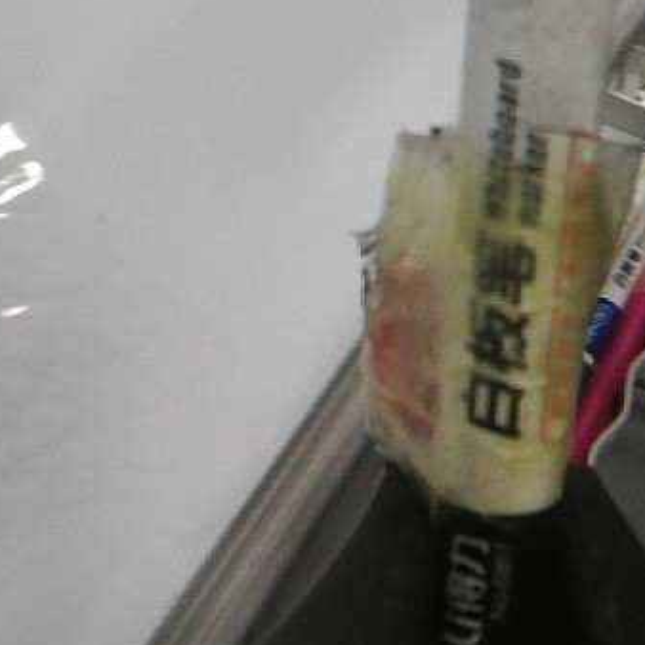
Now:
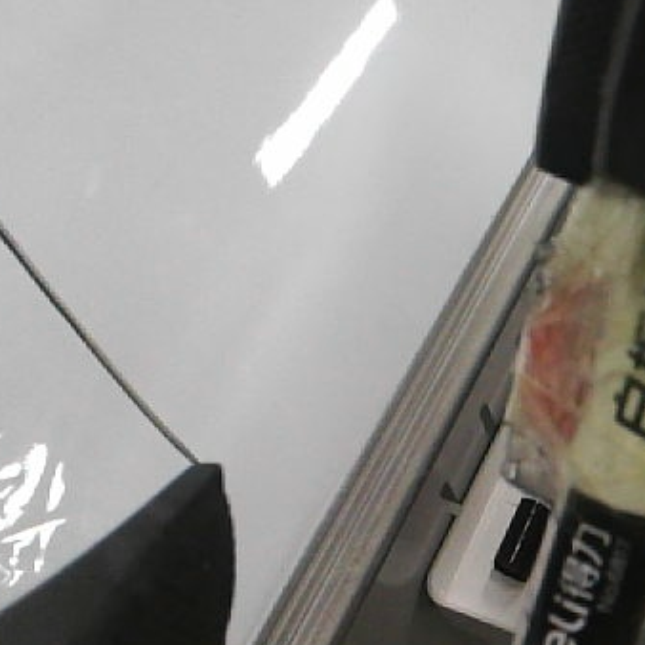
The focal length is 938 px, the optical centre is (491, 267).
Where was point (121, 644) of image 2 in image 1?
on the gripper
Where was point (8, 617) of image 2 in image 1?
on the gripper
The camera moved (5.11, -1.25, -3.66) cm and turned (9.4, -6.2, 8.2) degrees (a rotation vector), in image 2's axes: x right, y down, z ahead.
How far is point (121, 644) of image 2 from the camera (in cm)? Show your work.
Match in image 1: it moves with the camera, so can't triangulate
Depth ≈ 8.2 cm
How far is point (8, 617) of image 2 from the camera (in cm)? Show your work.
Match in image 1: it moves with the camera, so can't triangulate
Depth ≈ 7.9 cm
